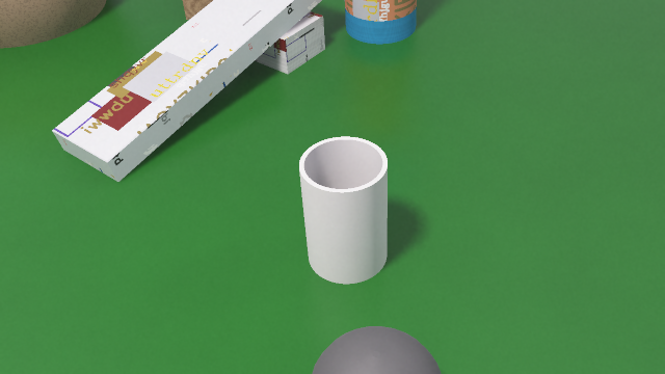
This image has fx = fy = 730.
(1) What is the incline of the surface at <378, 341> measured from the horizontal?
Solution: 15 deg
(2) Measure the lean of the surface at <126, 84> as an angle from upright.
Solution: 80 deg
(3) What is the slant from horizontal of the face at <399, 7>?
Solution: 90 deg
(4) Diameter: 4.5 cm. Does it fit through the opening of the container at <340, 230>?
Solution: no
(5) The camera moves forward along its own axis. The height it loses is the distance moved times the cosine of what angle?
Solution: 49 deg
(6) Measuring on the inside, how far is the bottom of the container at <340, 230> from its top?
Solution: 4.4 cm
